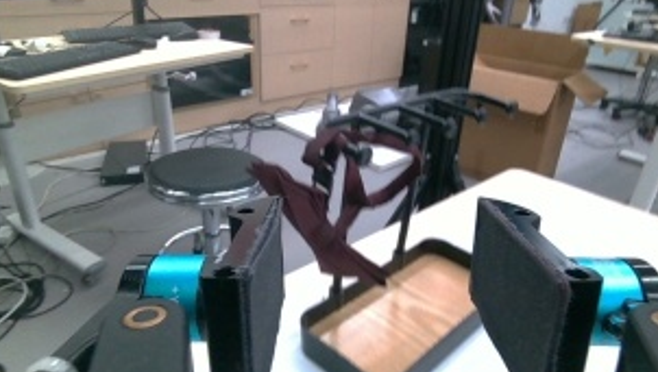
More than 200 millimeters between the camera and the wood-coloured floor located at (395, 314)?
yes
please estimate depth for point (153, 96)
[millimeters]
The depth is 1895 millimeters.
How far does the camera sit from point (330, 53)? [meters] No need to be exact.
About 3.23 meters.
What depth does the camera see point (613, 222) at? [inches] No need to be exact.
It's 24 inches away.
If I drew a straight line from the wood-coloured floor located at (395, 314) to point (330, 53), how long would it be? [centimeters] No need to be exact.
About 299 centimeters apart.
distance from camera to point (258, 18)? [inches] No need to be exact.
I'd estimate 111 inches.
